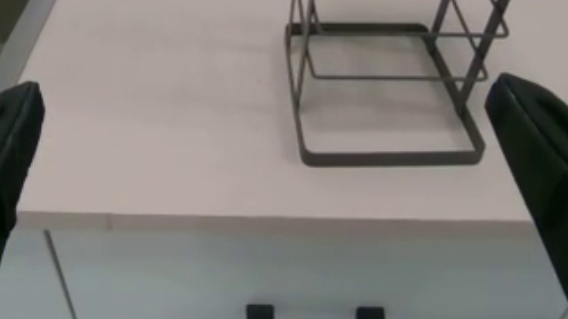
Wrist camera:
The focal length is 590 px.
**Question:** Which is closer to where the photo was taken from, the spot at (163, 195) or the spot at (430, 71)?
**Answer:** The spot at (163, 195)

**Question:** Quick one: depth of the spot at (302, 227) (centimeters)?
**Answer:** 35 cm

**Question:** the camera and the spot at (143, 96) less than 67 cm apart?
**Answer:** Yes

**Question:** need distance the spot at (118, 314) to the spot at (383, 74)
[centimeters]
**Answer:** 27 cm

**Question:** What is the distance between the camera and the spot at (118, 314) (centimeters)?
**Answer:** 44 cm

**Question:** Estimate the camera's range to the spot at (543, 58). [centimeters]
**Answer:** 47 cm

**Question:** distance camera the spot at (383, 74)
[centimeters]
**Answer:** 44 cm

